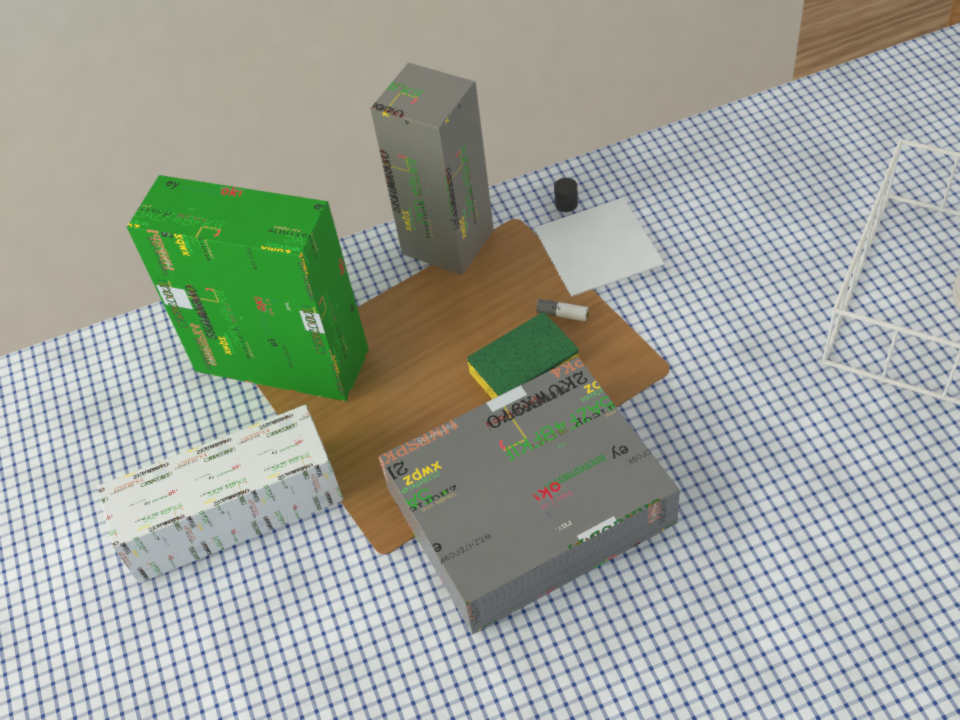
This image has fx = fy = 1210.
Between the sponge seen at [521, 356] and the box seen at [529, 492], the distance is 17 cm.
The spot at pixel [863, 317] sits 106 cm from the camera.
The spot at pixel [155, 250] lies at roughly 104 cm from the camera.
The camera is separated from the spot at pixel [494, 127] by 174 cm.
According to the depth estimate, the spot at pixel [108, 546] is 109 cm from the camera.
